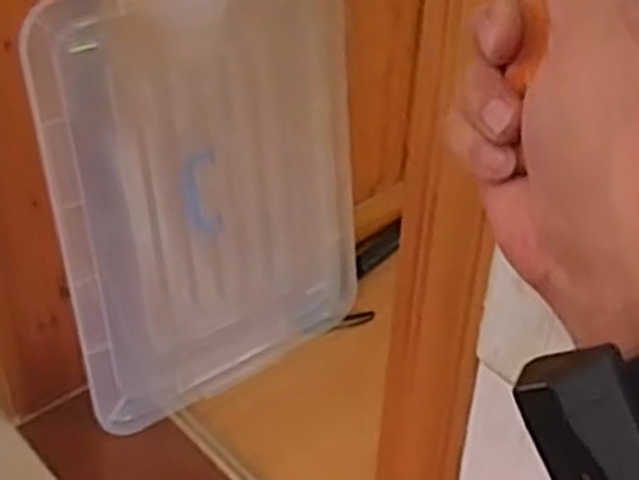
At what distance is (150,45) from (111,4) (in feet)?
0.28

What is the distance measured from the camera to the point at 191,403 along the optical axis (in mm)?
1552

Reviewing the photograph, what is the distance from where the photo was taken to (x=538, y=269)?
32.8 centimetres

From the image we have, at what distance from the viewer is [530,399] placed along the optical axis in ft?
0.94

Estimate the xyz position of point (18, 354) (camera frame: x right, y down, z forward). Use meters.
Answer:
(-0.465, 0.177, 1.415)

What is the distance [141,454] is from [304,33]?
72.8 cm

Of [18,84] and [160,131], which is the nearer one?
[18,84]

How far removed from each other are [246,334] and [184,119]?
423 mm

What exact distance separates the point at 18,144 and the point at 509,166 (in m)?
1.04

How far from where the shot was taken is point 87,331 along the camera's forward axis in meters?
1.39

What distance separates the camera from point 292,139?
155.2 centimetres

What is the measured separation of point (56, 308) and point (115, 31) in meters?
0.45

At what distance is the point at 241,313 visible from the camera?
1573 mm

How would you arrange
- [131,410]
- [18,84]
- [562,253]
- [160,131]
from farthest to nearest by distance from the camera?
[131,410] > [160,131] > [18,84] > [562,253]

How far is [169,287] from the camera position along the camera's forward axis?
1470 mm

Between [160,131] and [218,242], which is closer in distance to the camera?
[160,131]

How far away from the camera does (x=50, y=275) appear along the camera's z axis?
139.1 cm

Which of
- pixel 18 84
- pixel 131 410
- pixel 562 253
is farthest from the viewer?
pixel 131 410

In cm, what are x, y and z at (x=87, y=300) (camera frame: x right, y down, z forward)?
(-34.8, 9.1, 137.0)

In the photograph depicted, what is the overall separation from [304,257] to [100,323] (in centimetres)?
39.8

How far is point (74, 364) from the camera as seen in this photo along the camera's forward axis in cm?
146.2

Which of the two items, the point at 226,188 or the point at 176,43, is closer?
the point at 176,43

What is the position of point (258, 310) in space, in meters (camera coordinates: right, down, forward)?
(-0.106, 0.122, 1.592)
